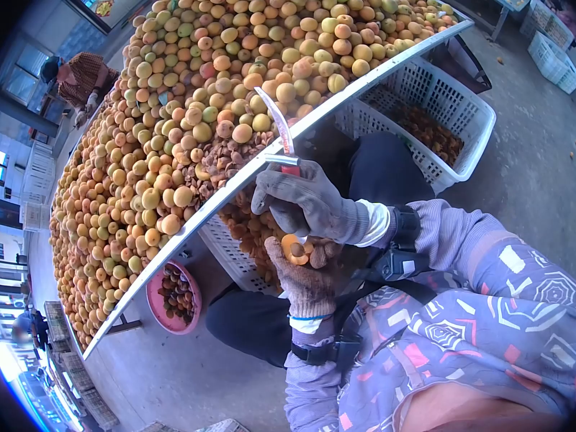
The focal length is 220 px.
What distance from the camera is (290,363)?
0.965ft

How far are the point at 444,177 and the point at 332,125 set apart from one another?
0.48 metres

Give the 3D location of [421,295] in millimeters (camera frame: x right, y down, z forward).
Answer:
(203, 126, 281)

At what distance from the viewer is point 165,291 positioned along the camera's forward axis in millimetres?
898

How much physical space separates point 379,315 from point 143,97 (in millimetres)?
753

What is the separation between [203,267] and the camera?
962 millimetres

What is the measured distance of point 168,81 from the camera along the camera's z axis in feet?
1.49

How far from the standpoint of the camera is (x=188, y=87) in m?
0.47

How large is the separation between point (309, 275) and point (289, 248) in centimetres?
4.6

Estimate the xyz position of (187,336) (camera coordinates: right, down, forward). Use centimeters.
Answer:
(-50.5, 60.1, 90.2)

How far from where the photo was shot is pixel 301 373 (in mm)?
279

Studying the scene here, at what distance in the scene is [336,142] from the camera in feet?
2.77

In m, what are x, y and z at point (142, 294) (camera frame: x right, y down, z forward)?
(-0.751, 0.407, 0.907)

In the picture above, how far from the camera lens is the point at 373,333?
11.34 inches

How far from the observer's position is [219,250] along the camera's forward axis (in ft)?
2.07
